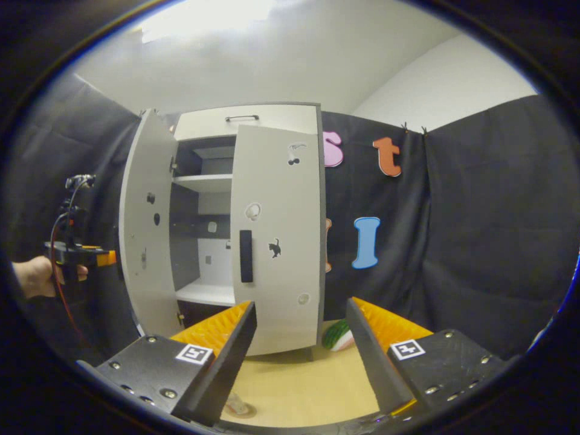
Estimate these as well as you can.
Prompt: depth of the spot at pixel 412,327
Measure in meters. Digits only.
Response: 0.083

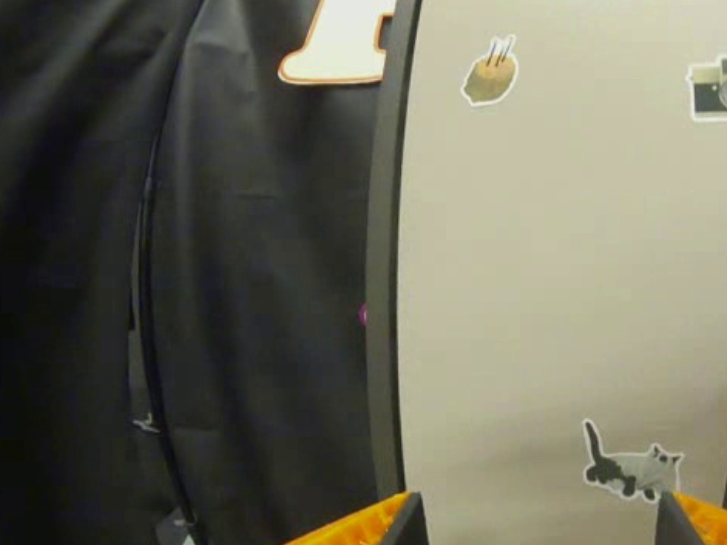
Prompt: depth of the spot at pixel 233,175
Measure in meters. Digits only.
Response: 0.714

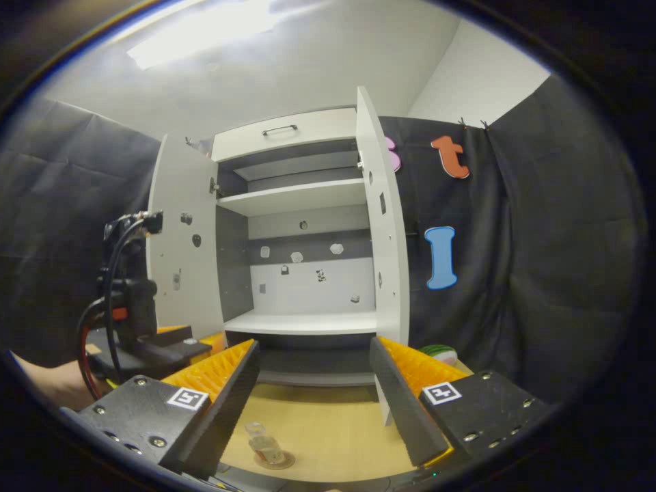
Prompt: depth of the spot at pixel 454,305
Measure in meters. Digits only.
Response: 0.898

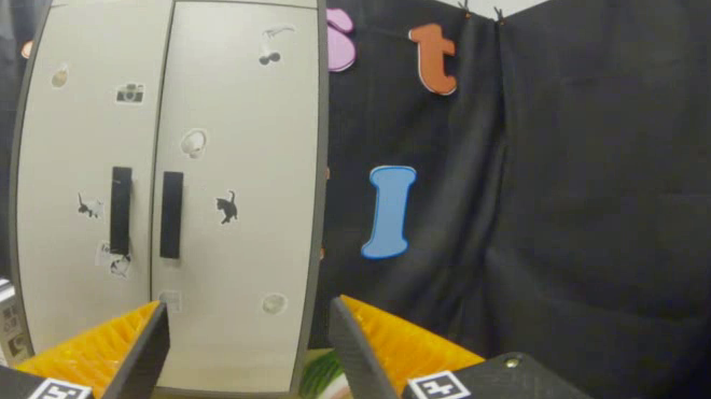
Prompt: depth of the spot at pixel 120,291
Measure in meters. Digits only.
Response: 0.431

